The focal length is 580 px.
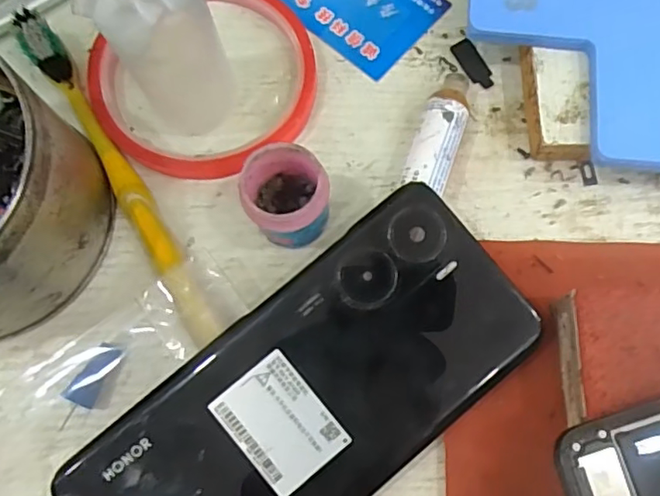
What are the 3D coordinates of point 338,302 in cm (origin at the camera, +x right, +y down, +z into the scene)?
(0.4, 1.9, 19.9)

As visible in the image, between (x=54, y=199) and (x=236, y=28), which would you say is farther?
(x=236, y=28)

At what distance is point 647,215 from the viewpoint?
0.224 metres

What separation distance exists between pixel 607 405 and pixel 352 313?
0.088 m

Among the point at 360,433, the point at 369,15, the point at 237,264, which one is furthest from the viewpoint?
the point at 369,15

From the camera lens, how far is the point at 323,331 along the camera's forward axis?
0.654ft

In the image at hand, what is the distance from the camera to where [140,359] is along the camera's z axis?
0.224 m

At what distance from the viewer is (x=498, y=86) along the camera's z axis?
244 mm

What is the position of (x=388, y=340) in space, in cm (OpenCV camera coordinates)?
(2.1, 3.2, 19.8)

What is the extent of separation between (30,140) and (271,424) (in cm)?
11.5

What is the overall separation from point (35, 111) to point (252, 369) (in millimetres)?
106

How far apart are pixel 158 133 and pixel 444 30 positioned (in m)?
0.130

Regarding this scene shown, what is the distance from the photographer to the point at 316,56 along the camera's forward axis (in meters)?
0.251

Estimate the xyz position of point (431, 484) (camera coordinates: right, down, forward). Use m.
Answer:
(0.037, 0.084, 0.203)

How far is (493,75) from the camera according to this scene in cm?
24.5

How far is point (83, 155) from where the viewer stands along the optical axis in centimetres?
22.6

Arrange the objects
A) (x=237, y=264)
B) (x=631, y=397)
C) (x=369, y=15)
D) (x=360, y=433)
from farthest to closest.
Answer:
1. (x=369, y=15)
2. (x=237, y=264)
3. (x=360, y=433)
4. (x=631, y=397)

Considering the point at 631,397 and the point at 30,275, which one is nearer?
the point at 631,397

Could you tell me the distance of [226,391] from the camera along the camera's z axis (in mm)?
198

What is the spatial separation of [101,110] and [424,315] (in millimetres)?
154

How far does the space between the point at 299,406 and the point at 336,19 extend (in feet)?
0.541

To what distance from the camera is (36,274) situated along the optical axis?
202mm

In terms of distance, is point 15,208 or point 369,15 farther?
point 369,15
